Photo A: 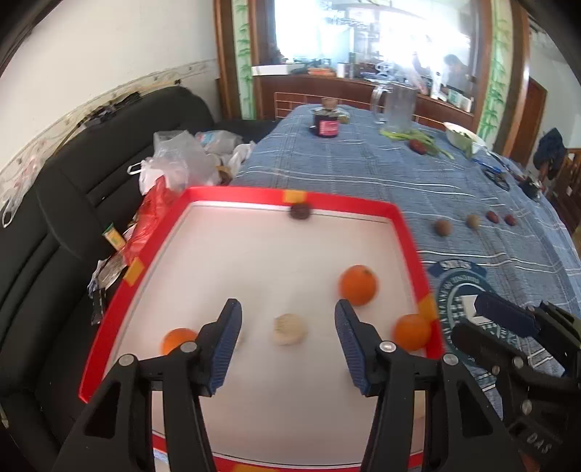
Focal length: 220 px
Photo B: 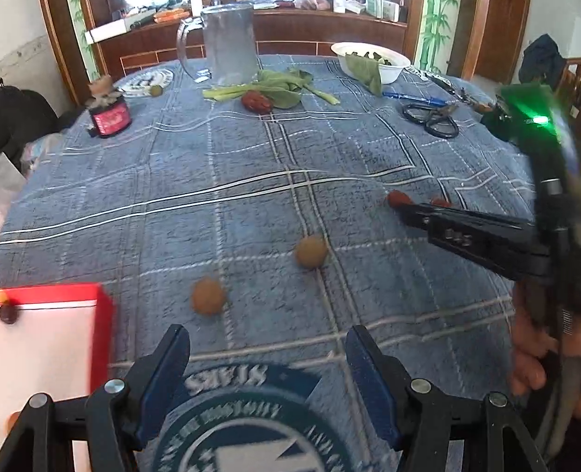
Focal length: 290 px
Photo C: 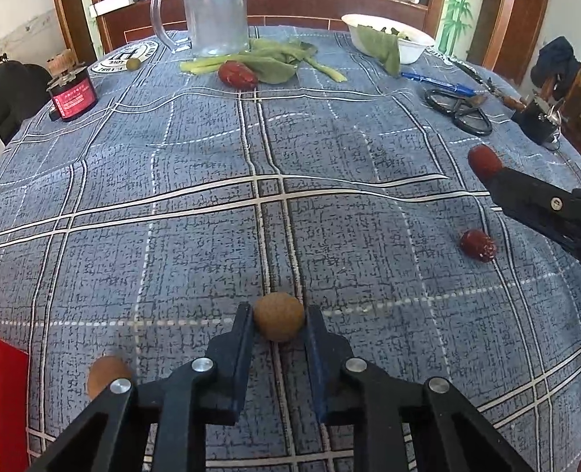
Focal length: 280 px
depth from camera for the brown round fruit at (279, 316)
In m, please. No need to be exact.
roughly 0.11 meters
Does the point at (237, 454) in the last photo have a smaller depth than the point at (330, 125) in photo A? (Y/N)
Y
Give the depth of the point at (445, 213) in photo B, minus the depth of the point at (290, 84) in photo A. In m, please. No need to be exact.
-0.82 meters
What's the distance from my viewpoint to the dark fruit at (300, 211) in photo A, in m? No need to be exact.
roughly 0.25 meters
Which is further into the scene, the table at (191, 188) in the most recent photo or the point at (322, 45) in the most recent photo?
the point at (322, 45) in the most recent photo
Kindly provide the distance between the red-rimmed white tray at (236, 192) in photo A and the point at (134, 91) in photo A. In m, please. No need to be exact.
roughly 1.20 meters
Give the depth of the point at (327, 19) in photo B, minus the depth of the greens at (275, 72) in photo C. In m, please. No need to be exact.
0.47 meters
